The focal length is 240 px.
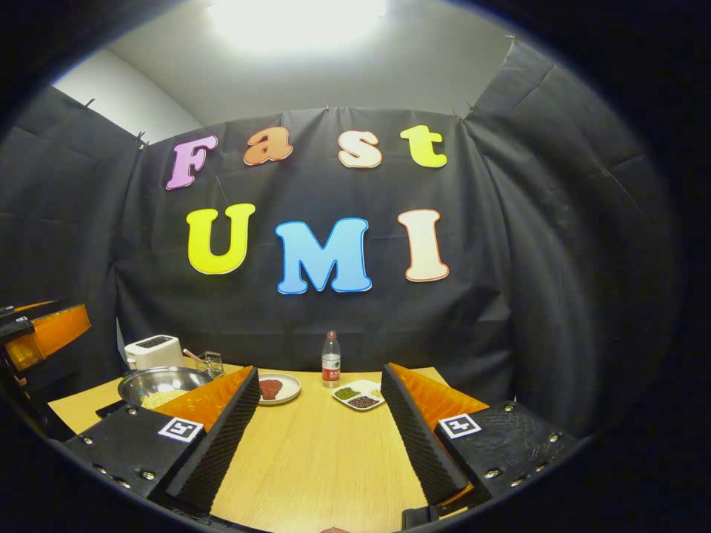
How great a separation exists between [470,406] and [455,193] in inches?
39.56

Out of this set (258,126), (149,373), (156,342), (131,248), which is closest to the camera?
(149,373)

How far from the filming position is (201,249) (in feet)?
2.752

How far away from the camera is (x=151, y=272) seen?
78.4cm

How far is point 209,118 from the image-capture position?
1.707 m

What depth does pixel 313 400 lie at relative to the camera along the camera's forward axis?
1.984 ft

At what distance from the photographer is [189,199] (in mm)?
862

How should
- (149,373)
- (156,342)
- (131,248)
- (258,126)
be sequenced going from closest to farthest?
(149,373), (156,342), (131,248), (258,126)

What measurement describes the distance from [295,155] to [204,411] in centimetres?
108.8

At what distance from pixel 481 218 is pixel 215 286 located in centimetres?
114.1

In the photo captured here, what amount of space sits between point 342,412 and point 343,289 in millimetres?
487

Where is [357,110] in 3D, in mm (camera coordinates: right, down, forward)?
(53, -929, 1002)

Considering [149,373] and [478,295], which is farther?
[478,295]

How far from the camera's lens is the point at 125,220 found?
0.740 meters

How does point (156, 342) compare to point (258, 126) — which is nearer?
point (156, 342)

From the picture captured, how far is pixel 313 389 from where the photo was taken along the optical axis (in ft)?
2.245

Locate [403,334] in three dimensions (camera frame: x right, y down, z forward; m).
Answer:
(0.185, 0.283, 0.847)

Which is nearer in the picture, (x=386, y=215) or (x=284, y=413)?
(x=284, y=413)

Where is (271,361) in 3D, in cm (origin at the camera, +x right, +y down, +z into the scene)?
(-32.0, 43.0, 82.8)

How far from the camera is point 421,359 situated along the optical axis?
833 mm

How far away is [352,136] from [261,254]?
74.1 centimetres

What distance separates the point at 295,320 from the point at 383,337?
13.27 inches

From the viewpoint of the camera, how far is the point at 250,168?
2.995ft
